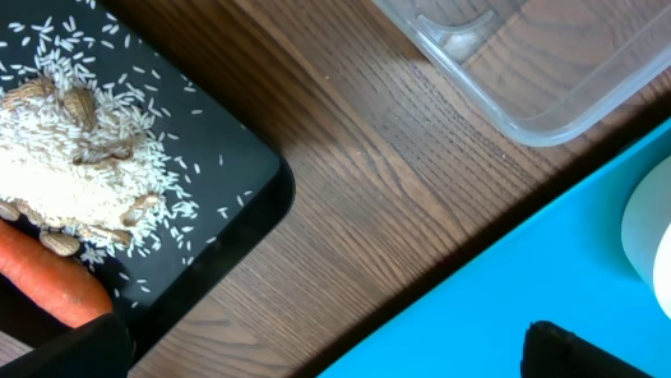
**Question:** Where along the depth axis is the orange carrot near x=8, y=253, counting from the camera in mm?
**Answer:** The orange carrot near x=8, y=253 has a depth from the camera of 231mm.

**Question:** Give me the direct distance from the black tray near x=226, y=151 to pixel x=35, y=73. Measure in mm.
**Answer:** The distance separating the black tray near x=226, y=151 and pixel x=35, y=73 is roughly 104mm.

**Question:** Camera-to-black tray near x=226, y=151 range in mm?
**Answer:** The distance from the camera to the black tray near x=226, y=151 is 234mm.

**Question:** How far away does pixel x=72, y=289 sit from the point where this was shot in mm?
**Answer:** The image puts pixel x=72, y=289 at a depth of 240mm.

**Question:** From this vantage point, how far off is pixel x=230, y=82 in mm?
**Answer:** The camera is separated from pixel x=230, y=82 by 223mm.

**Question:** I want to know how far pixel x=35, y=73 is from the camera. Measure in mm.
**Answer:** Looking through the camera, pixel x=35, y=73 is about 210mm away.

